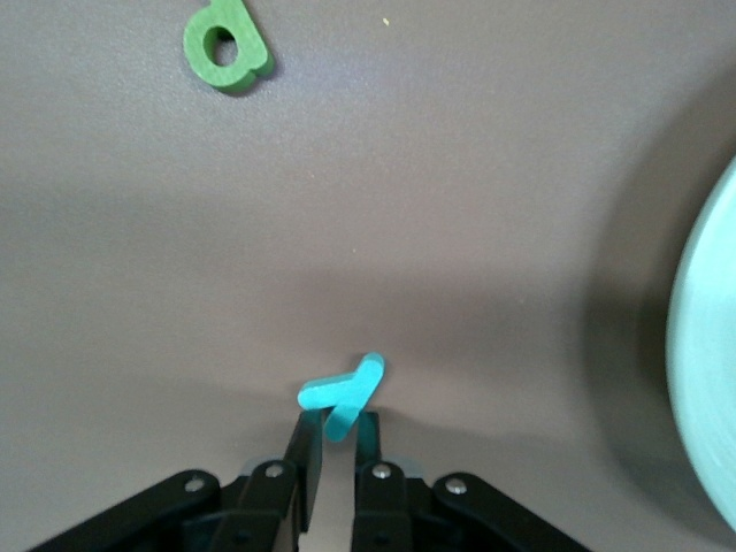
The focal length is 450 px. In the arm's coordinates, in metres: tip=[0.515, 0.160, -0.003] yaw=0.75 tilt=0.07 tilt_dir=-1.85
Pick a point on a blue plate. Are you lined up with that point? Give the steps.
Blue plate: pixel (702, 327)
Where the gripper would land: (341, 439)
Error right in the picture: about 0.109 m
Error up in the picture: about 0.049 m
Picture right, in the arm's axes = (cos(yaw), sin(yaw)) = (cos(0.75), sin(0.75)) = (0.732, 0.682)
Picture up, in the arm's axes = (-sin(yaw), cos(yaw)) = (-0.682, 0.732)
Move = error right * picture right + error up * picture up = 0.109 * (0.732, 0.682) + 0.049 * (-0.682, 0.732) = (0.046, 0.110) m
Goal = tip + move = (0.515, 0.160) + (0.046, 0.110) = (0.561, 0.270) m
Distance to move = sqrt(0.046^2 + 0.110^2) = 0.119 m
Lined up (within 0.02 m)? 0.119 >= 0.02, so no
